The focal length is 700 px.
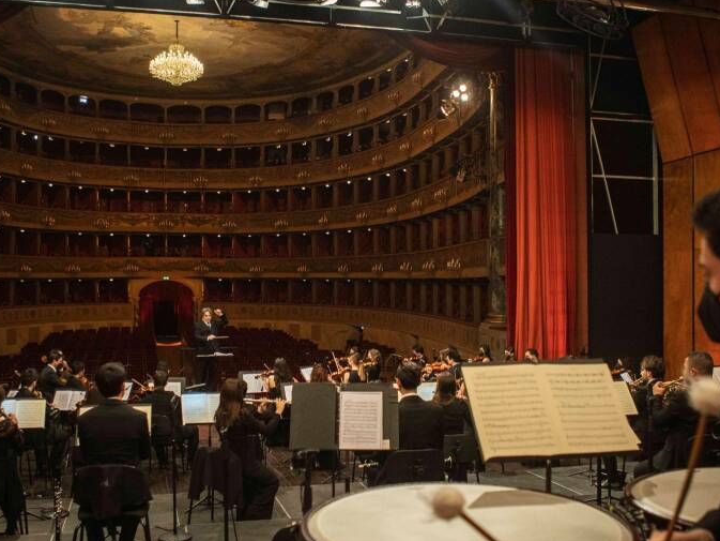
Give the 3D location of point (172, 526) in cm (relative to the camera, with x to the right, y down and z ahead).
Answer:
(-182, 248, 673)

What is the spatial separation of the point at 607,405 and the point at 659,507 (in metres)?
0.64

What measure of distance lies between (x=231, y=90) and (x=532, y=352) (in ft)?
72.1

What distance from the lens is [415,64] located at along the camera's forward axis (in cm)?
2158

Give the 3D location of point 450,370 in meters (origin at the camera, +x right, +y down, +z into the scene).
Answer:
(1.26, 1.38, 9.72)

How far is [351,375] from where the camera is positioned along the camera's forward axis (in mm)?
12124

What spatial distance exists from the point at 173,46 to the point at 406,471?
55.5 ft

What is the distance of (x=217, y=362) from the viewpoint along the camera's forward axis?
59.7 feet

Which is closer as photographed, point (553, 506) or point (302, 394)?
point (553, 506)

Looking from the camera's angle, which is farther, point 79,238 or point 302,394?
point 79,238

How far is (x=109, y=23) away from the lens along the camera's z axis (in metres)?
20.5

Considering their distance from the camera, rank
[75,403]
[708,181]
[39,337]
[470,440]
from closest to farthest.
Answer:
[470,440], [75,403], [708,181], [39,337]

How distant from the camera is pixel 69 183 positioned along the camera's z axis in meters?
26.7

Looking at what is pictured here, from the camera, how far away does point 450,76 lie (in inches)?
740

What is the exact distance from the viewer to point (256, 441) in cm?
676

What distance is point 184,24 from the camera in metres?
20.5

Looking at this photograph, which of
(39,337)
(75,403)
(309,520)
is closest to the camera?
(309,520)

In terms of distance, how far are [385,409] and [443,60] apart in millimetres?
8262

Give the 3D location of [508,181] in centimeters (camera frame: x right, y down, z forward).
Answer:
(264, -158, 1254)

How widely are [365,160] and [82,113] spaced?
1226 centimetres

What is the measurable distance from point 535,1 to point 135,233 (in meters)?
21.1

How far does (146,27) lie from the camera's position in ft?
68.8

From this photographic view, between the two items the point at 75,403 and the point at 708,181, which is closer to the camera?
the point at 75,403
